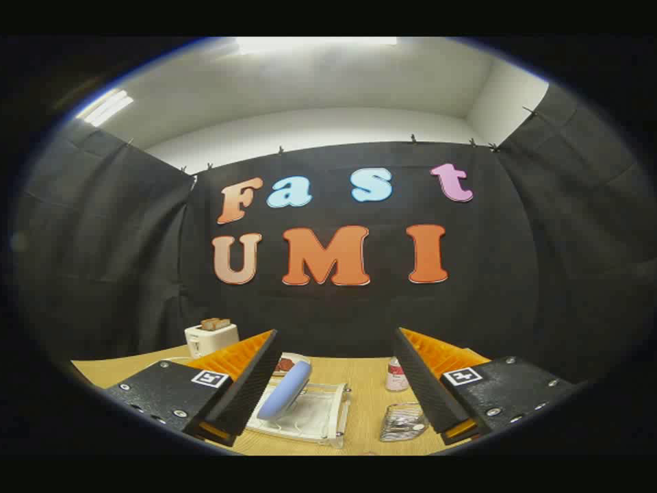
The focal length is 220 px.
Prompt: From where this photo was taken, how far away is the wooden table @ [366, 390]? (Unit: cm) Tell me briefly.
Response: Roughly 48.3 cm from the viewpoint.

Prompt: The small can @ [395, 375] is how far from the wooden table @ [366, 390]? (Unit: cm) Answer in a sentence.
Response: That's roughly 13.6 cm.

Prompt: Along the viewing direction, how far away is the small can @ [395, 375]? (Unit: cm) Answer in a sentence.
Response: It's about 41.8 cm away.

